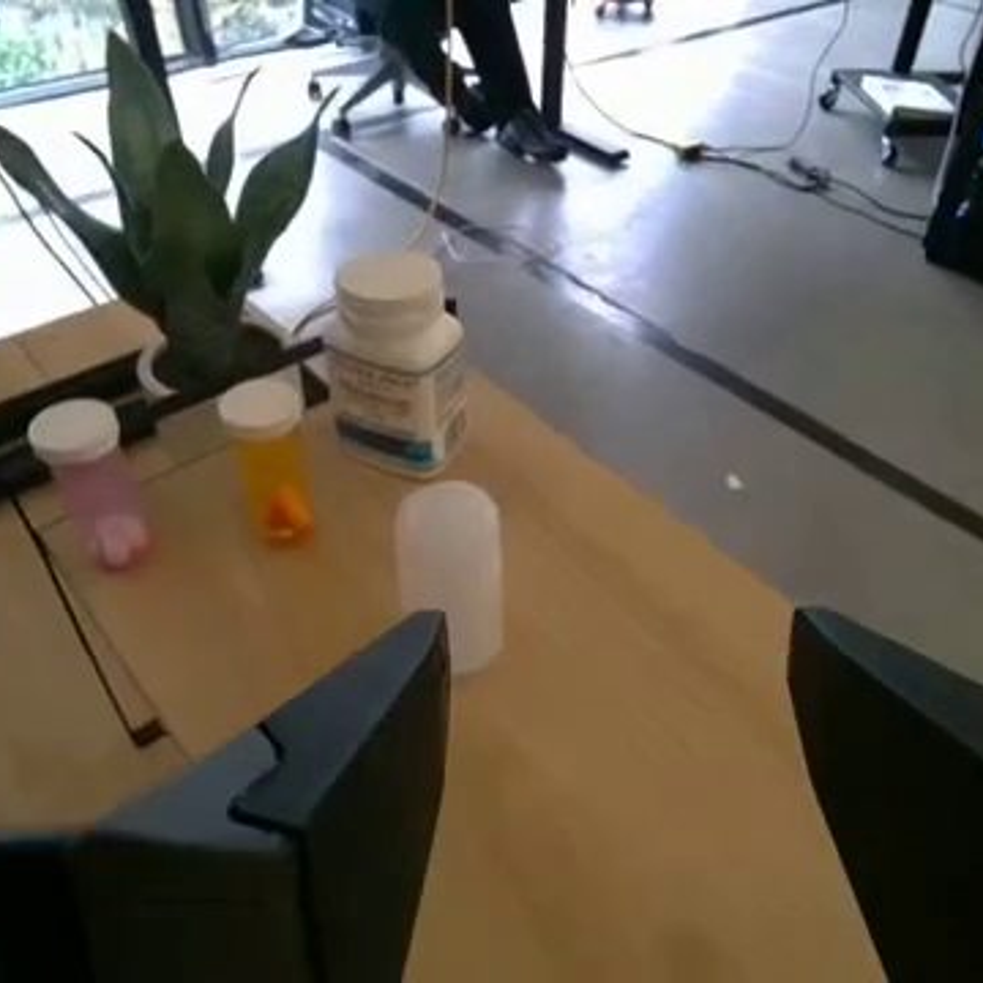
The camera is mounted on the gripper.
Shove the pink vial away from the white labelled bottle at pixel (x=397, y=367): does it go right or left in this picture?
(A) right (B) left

B

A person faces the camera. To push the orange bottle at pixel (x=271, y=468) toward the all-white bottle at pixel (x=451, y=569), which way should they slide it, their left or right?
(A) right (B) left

B

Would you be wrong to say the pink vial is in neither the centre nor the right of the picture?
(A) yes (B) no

B

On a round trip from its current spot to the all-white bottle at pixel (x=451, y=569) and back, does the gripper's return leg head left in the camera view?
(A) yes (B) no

B

